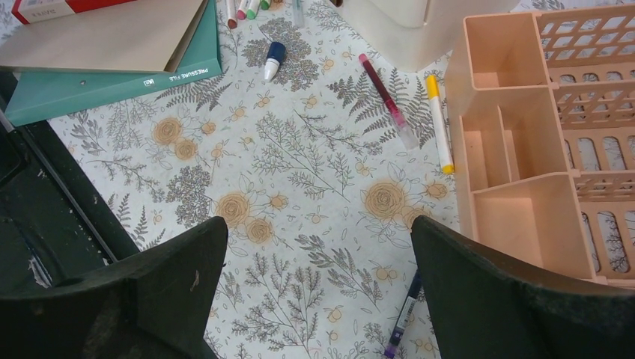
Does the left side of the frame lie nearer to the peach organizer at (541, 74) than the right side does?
no

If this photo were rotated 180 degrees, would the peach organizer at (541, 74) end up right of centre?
no

